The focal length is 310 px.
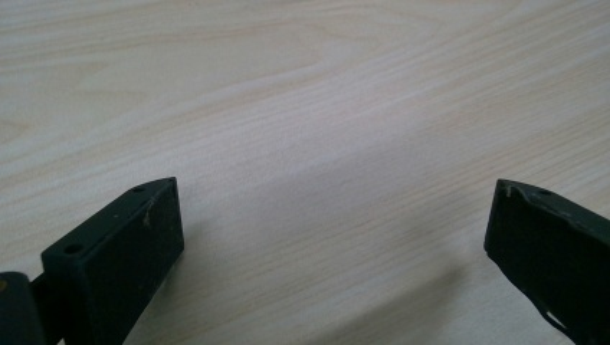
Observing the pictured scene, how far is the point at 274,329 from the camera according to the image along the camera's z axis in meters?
0.10

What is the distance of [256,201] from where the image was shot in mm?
111

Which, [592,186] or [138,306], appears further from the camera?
[592,186]

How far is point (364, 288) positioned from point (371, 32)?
11.4cm

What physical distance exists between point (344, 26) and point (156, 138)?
0.323ft

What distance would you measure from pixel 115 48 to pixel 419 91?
5.13 inches

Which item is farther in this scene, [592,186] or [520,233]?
[592,186]

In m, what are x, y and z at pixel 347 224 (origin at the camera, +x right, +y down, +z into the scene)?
(0.015, 0.019, 0.111)

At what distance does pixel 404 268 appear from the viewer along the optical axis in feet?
0.35

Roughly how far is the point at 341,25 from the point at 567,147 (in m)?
0.11

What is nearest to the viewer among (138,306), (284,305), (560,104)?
(138,306)

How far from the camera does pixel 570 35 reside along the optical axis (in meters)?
0.16

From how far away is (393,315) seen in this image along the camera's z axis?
102mm

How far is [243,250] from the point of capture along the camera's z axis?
0.10 metres

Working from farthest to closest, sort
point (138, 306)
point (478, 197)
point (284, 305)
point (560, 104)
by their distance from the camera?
point (560, 104), point (478, 197), point (284, 305), point (138, 306)

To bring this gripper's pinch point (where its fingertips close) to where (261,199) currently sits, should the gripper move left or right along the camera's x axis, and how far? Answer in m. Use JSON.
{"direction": "left", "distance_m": 0.025}

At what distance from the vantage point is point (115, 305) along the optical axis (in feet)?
0.20

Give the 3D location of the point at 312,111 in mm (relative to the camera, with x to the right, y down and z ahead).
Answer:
(3, -25, 125)

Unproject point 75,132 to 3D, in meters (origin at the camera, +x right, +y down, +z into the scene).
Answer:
(-0.084, -0.015, 0.114)

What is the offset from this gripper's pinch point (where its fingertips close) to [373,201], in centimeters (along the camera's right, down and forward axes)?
(1.5, 0.3, 0.1)

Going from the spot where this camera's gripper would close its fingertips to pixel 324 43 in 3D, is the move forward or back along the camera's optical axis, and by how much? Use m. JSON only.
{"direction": "forward", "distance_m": 0.028}

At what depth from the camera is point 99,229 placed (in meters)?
0.06

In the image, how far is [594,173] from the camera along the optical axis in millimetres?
130

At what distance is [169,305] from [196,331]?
0.01m

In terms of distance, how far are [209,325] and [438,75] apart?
13.5 centimetres

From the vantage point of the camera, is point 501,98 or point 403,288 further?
point 501,98

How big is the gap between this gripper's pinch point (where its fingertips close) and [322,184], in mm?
5
